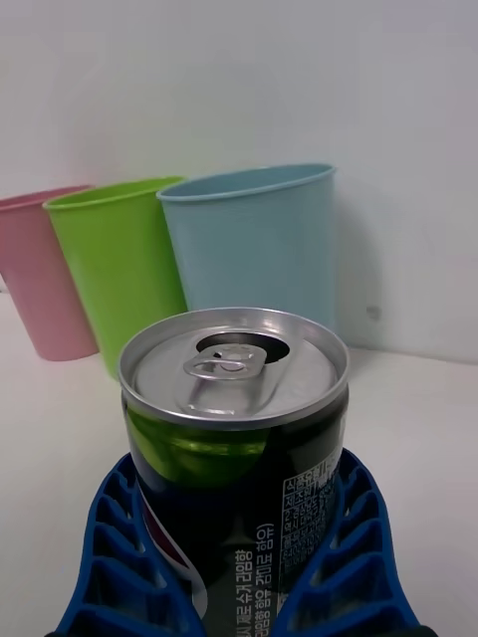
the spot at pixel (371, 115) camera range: 36.7 centimeters
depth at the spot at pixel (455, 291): 39.8 centimeters
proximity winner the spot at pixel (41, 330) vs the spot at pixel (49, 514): the spot at pixel (49, 514)
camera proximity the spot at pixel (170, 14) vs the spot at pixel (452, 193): the spot at pixel (452, 193)
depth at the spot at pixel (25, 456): 38.9 centimeters
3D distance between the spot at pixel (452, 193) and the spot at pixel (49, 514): 45.6 centimeters
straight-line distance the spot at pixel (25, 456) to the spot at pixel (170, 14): 49.0 centimeters
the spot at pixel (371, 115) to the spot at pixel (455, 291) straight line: 19.3 centimeters
